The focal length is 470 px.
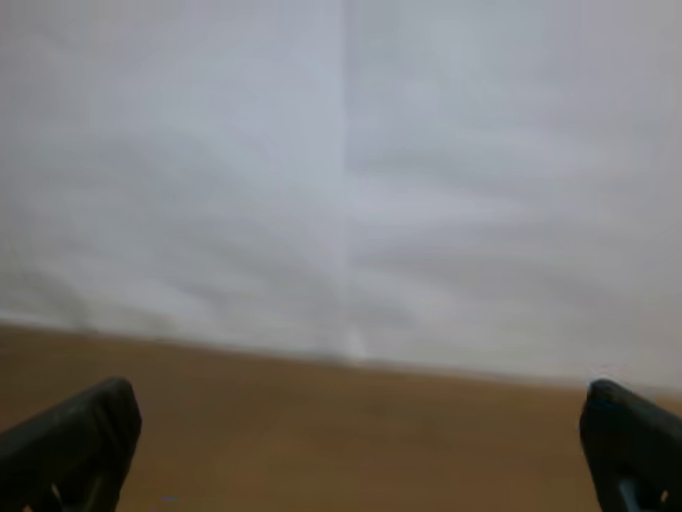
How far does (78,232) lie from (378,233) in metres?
0.528

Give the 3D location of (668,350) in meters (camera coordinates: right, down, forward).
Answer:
(0.416, 0.120, 0.570)

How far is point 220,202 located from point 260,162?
0.094 metres

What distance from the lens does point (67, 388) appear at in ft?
2.280

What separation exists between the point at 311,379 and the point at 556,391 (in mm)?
349

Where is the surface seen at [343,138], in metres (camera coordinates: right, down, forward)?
(0.004, -0.158, 0.630)

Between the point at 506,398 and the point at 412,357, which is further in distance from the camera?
the point at 412,357

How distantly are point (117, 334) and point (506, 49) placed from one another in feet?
2.545

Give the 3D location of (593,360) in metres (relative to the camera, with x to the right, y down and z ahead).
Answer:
(0.336, 0.139, 0.603)

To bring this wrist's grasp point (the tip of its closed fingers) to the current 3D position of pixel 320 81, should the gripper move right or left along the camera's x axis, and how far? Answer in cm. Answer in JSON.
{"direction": "left", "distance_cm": 3.0}

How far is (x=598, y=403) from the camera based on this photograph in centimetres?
8.9

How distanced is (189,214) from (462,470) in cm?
53.1

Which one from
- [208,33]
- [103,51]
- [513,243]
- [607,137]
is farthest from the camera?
[103,51]

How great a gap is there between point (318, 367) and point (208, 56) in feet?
1.595

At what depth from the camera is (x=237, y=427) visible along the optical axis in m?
0.585

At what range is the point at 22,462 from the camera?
0.071m

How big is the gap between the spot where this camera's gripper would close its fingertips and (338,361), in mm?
638

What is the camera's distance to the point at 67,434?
0.079 meters

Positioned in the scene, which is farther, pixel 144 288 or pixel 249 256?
pixel 144 288

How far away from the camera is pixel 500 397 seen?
0.631 metres

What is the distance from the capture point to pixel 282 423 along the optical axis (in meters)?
0.589

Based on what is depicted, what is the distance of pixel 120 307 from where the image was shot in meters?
0.831

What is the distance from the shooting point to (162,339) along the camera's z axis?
2.700 feet

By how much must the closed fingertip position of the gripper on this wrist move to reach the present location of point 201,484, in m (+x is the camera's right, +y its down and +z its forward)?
(-0.149, 0.207, 0.387)

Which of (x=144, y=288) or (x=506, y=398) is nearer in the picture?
(x=506, y=398)

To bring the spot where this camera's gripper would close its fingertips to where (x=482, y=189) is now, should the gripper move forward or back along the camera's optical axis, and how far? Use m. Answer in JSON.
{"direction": "forward", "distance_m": 0.494}

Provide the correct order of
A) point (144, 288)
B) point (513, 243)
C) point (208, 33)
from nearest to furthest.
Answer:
point (513, 243) < point (208, 33) < point (144, 288)
